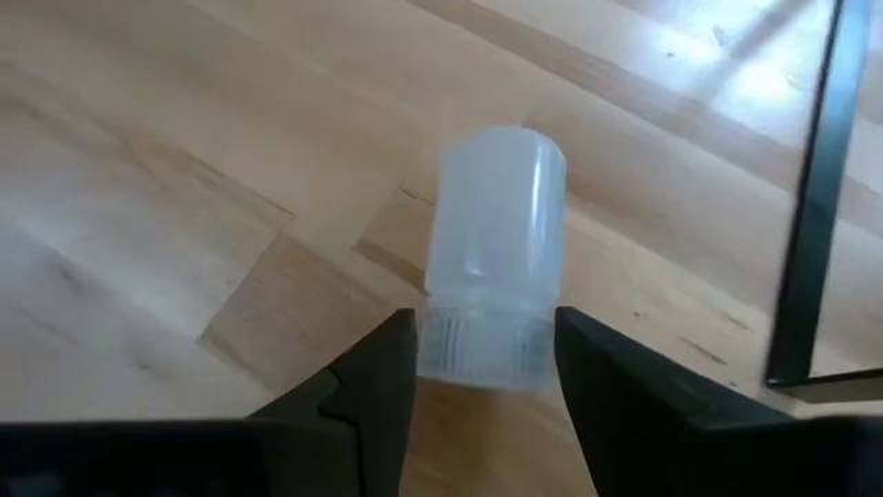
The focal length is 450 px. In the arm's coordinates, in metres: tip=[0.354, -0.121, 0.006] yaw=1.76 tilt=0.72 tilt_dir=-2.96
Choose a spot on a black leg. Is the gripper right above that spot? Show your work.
Black leg: at (814, 195)
Spot straight below the gripper: (494, 324)
Error right in the picture ≈ 0.109 m
Error up in the picture ≈ 0.047 m
Picture right, in the arm's axes = (cos(yaw), sin(yaw)) = (cos(1.76), sin(1.76)) = (-0.188, 0.982)
Picture up, in the arm's axes = (-sin(yaw), cos(yaw)) = (-0.982, -0.188)
Move = error right * picture right + error up * picture up = 0.109 * (-0.188, 0.982) + 0.047 * (-0.982, -0.188) = (-0.067, 0.098) m
New position = tip + move = (0.354, -0.121) + (-0.067, 0.098) = (0.287, -0.023) m
Distance to move = sqrt((-0.067)^2 + 0.098^2) = 0.119 m
Lined up (within 0.02 m)? 0.119 >= 0.02, so no
